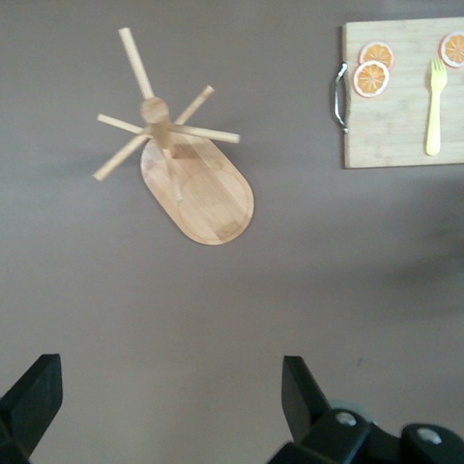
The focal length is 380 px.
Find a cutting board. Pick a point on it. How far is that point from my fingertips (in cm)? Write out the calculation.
Where the fingertips would meet: pixel (171, 377), depth ~ 16.4 cm
Cutting board: pixel (387, 123), depth ~ 62.9 cm
Ahead = object depth - fingertip depth = 62.9 - 16.4 = 46.5 cm
Right of the fingertips ~ 33.4 cm
Down from the fingertips ~ -25.3 cm
Straight-line distance = sqrt(ahead**2 + right**2 + down**2) = sqrt(46.5**2 + 33.4**2 + (-25.3)**2) = 62.6 cm
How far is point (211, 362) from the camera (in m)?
0.672
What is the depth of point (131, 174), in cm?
63.8
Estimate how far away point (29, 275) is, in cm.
64.6
